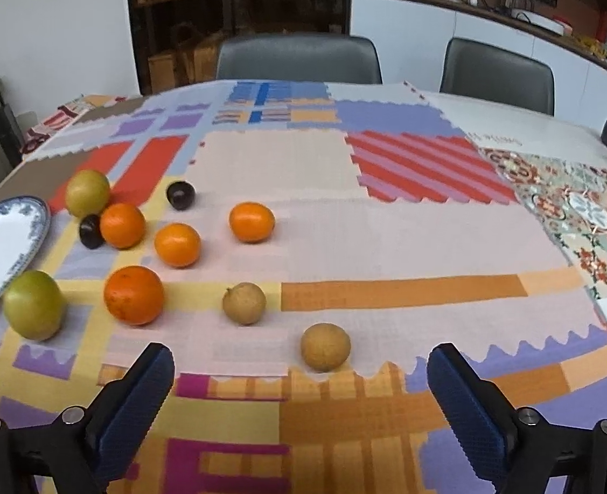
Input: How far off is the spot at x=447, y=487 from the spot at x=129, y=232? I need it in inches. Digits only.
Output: 10.9
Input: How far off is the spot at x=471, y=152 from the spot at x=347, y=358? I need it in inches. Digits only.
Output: 14.0
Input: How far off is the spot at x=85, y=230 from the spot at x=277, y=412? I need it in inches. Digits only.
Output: 8.6
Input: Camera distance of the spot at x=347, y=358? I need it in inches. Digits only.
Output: 7.3
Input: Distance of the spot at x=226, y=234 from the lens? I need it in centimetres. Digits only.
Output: 26.6
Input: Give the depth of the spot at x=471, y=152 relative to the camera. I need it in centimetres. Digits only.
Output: 40.2
